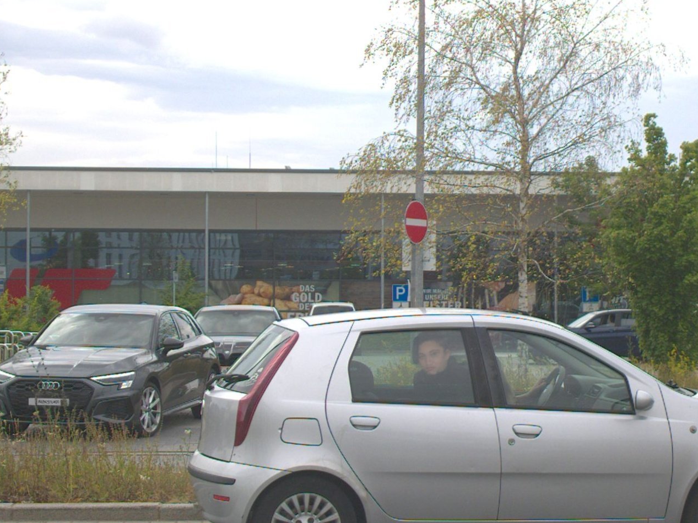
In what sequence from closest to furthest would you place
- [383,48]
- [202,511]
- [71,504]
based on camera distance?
[202,511] < [71,504] < [383,48]

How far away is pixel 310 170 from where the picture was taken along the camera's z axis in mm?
68425

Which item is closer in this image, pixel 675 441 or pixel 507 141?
pixel 675 441

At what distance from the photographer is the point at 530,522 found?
10473 mm

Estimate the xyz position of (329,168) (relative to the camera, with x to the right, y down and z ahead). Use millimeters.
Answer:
(-705, -3373, 68497)

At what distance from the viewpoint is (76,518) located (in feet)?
41.3

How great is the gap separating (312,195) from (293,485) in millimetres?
62707

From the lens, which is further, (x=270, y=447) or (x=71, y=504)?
(x=71, y=504)

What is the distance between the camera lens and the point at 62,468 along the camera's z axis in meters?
13.3

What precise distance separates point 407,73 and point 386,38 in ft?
2.00

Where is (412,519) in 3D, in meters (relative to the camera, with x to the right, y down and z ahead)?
(0.35, 1.41, 10.37)

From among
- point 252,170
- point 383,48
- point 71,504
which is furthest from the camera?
point 252,170

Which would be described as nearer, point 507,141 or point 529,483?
point 529,483

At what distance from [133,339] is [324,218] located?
162 feet

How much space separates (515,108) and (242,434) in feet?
53.1

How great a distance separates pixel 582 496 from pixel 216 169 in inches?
2293

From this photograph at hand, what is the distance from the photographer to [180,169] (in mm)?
68159

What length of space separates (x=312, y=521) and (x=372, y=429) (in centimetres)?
60

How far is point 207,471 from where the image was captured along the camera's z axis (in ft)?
33.4

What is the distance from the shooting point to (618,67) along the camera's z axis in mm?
29311

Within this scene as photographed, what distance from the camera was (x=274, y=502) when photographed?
1023 cm

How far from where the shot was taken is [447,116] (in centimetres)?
2775

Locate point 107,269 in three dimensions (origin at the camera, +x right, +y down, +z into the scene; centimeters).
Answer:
(-925, 31, 7249)
